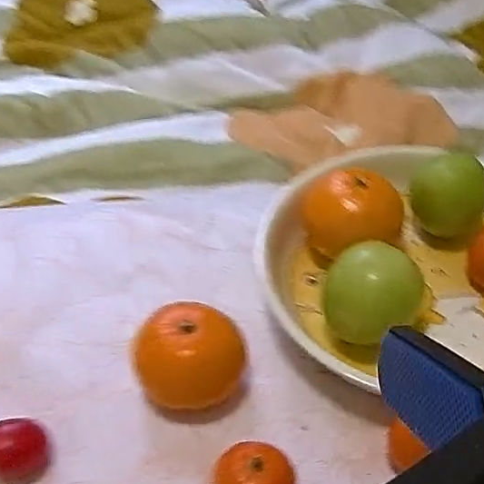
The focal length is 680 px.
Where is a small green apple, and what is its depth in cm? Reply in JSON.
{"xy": [370, 288], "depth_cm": 32.7}
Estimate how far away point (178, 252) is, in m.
0.426
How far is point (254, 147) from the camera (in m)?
0.785
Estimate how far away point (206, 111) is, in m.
0.862
